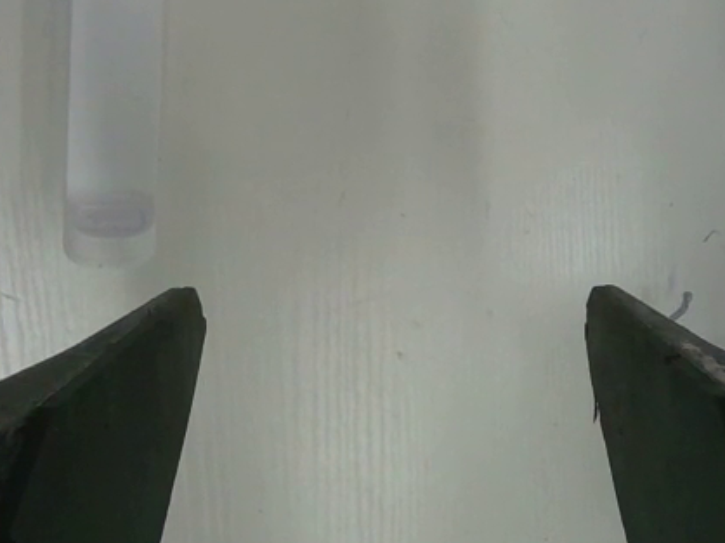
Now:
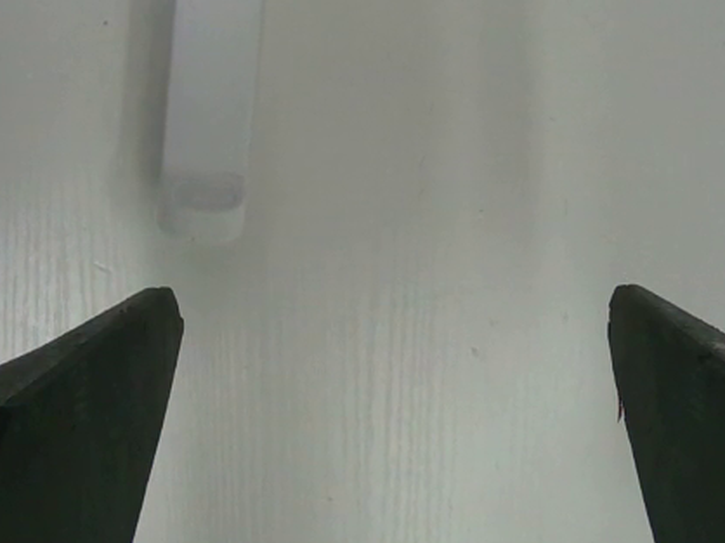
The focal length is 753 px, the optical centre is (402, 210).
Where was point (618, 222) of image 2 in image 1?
[539, 219]
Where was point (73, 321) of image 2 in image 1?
out of view
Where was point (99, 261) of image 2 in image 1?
[5, 288]
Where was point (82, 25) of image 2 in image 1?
out of view
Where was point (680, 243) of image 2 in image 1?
[601, 236]
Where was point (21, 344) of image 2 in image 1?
out of view
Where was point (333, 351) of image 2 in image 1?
[256, 364]
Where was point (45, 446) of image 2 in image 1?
on the gripper
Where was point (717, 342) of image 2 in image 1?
on the gripper
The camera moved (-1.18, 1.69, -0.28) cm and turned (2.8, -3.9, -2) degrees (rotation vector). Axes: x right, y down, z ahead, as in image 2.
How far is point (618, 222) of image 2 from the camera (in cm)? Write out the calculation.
Match in image 1: (539, 219)
Lens distortion: small
Without the rotation = (539, 219) rotated by (-2.8, 3.9, 2) degrees = (592, 262)
Shift in y = 262 - 222 = 40 px
Pixels from centre = 262 - 210 = 52 px
Depth = (focal length * move down - pixels from centre * move ahead) / shift = (753 * 1.69 - 52 * (-0.28)) / 40 = (1272.57 - (-14.56)) / 40 = 1287.13 / 40 = 32.2 cm
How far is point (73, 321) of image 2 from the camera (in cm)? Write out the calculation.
Match in image 1: out of view, so can't triangulate
Depth by eye ≈ 26.5 cm
